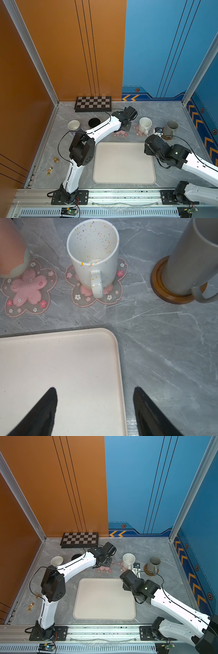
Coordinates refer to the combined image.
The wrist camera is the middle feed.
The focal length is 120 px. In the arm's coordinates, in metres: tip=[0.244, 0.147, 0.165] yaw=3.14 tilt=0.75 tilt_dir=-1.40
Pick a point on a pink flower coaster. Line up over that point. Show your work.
Pink flower coaster: at (29, 290)
Where the gripper would land: (106, 373)
Error right in the picture ≈ -0.189 m
Error up in the picture ≈ 0.186 m
Picture right, in the arm's axes = (cos(yaw), sin(yaw)) = (cos(3.14), sin(3.14)) = (-1.000, 0.002)
Picture up, in the arm's axes = (-sin(yaw), cos(yaw)) = (-0.002, -1.000)
Move = error right × picture right + error up × picture up = -0.189 × (-1.000, 0.002) + 0.186 × (-0.002, -1.000) = (0.189, -0.186) m
Goal = tip + move = (0.244, 0.147) + (0.189, -0.186) = (0.433, -0.039) m
Length of the move = √(0.189² + (-0.186)²) = 0.265 m
Lined up before moving (within 0.02 m)? 0.265 ≥ 0.02, so no
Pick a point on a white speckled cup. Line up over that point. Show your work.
White speckled cup: at (92, 255)
Where the gripper would land: (106, 373)
Error right in the picture ≈ -0.022 m
Error up in the picture ≈ 0.241 m
Picture right, in the arm's axes = (cos(yaw), sin(yaw)) = (cos(3.14), sin(3.14)) = (-1.000, 0.002)
Picture up, in the arm's axes = (-sin(yaw), cos(yaw)) = (-0.002, -1.000)
Move = error right × picture right + error up × picture up = -0.022 × (-1.000, 0.002) + 0.241 × (-0.002, -1.000) = (0.022, -0.241) m
Goal = tip + move = (0.244, 0.147) + (0.022, -0.241) = (0.266, -0.094) m
Length of the move = √(0.022² + (-0.241)²) = 0.242 m
Lined up before moving (within 0.02 m)? 0.242 ≥ 0.02, so no
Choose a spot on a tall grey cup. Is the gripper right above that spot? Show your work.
Tall grey cup: at (204, 255)
Where the gripper would land: (106, 373)
Error right in the picture ≈ 0.143 m
Error up in the picture ≈ 0.148 m
Picture right, in the arm's axes = (cos(yaw), sin(yaw)) = (cos(3.14), sin(3.14)) = (-1.000, 0.002)
Picture up, in the arm's axes = (-sin(yaw), cos(yaw)) = (-0.002, -1.000)
Move = error right × picture right + error up × picture up = 0.143 × (-1.000, 0.002) + 0.148 × (-0.002, -1.000) = (-0.143, -0.148) m
Goal = tip + move = (0.244, 0.147) + (-0.143, -0.148) = (0.101, -0.001) m
Length of the move = √((-0.143)² + (-0.148)²) = 0.206 m
Lined up (within 0.02 m)? 0.206 ≥ 0.02, so no
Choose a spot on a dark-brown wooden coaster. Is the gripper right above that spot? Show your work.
Dark-brown wooden coaster: at (167, 293)
Where the gripper would land: (106, 373)
Error right in the picture ≈ 0.134 m
Error up in the picture ≈ 0.147 m
Picture right, in the arm's axes = (cos(yaw), sin(yaw)) = (cos(3.14), sin(3.14)) = (-1.000, 0.002)
Picture up, in the arm's axes = (-sin(yaw), cos(yaw)) = (-0.002, -1.000)
Move = error right × picture right + error up × picture up = 0.134 × (-1.000, 0.002) + 0.147 × (-0.002, -1.000) = (-0.134, -0.147) m
Goal = tip + move = (0.244, 0.147) + (-0.134, -0.147) = (0.110, 0.000) m
Length of the move = √((-0.134)² + (-0.147)²) = 0.199 m
Lined up (within 0.02 m)? 0.199 ≥ 0.02, so no
